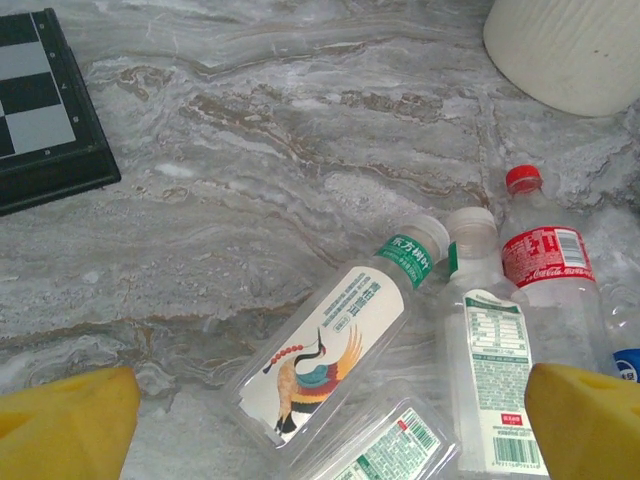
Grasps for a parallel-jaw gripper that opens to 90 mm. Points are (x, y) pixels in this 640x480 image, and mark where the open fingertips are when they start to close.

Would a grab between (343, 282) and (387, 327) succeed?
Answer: No

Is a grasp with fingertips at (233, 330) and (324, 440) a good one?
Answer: No

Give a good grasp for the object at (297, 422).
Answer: [[311, 279], [398, 352]]

